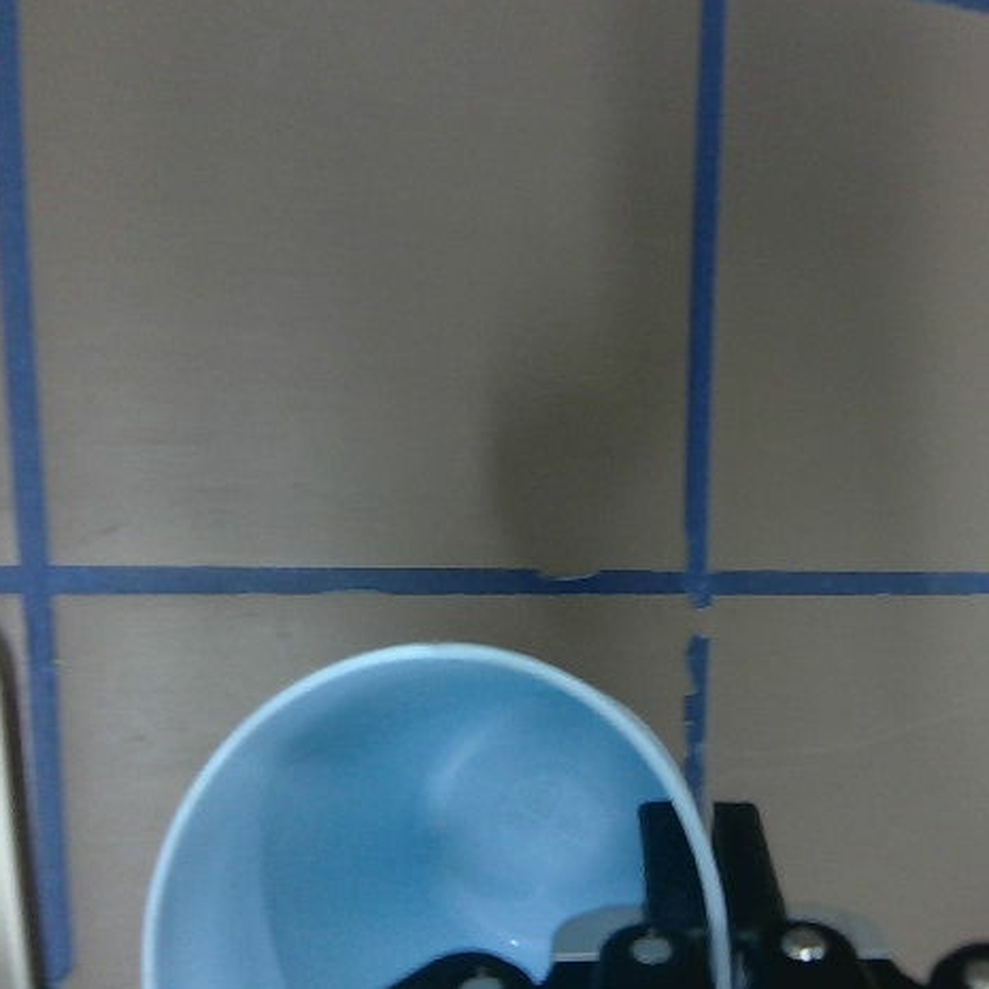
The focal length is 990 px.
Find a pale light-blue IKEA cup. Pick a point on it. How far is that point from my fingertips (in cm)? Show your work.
Where the fingertips would meet: at (699, 864), depth ≈ 16.0 cm
Pale light-blue IKEA cup: at (430, 802), depth ≈ 19.6 cm
Forward = object depth − fingertip depth = 19.6 − 16.0 = 3.6 cm
Right of the fingertips ≈ -5.1 cm
Down from the fingertips ≈ 0.1 cm
Distance = √(forward² + right² + down²) = √(3.6² + (-5.1)² + 0.1²) = 6.2 cm
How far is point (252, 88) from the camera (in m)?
0.334
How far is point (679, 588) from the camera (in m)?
0.382
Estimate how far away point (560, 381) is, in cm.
36.4
